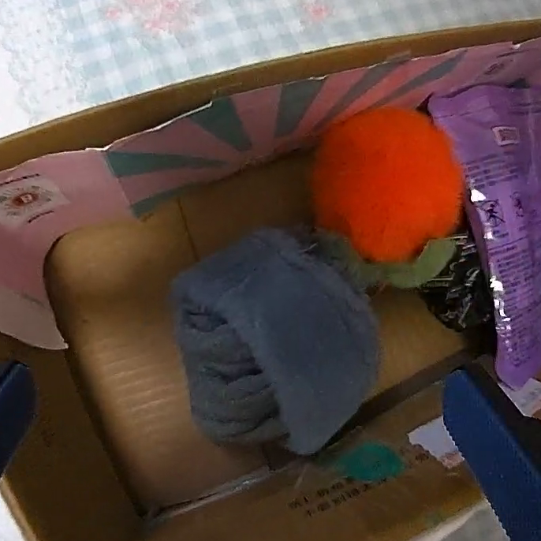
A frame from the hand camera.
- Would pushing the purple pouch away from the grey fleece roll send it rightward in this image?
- yes
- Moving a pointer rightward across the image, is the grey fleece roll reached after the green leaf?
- no
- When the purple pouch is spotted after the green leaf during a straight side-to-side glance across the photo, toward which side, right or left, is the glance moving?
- right
